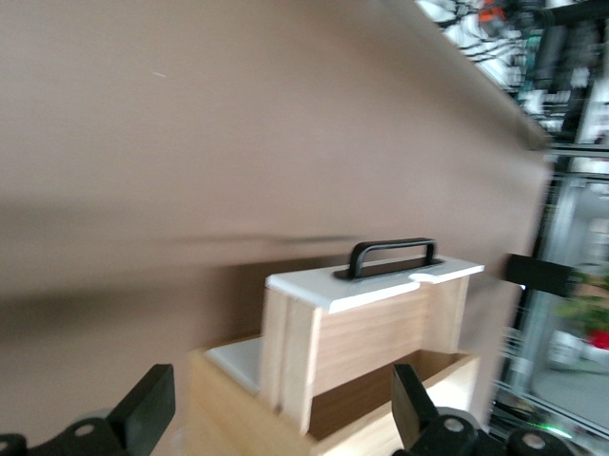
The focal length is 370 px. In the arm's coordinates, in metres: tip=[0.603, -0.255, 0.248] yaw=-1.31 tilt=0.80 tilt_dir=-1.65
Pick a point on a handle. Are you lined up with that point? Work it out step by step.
Handle: pixel (354, 273)
Where the gripper would land if it went straight down: (103, 241)
Offset right in the image ≈ 0.178 m
Offset up in the image ≈ -0.044 m
Image right, in the arm's axes = (cos(yaw), sin(yaw)) = (cos(-1.31), sin(-1.31)) = (0.258, -0.966)
Image up, in the arm's axes = (-sin(yaw), cos(yaw)) = (0.966, 0.258)
Move = offset right * image right + offset up * image up = 0.178 * (0.258, -0.966) + (-0.044) * (0.966, 0.258) = (0.003, -0.183) m
New position = tip + move = (0.603, -0.255) + (0.003, -0.183) = (0.606, -0.438) m
Length of the move = sqrt(0.003^2 + (-0.183)^2) = 0.183 m
Lined up (within 0.02 m)? 0.183 >= 0.02, so no
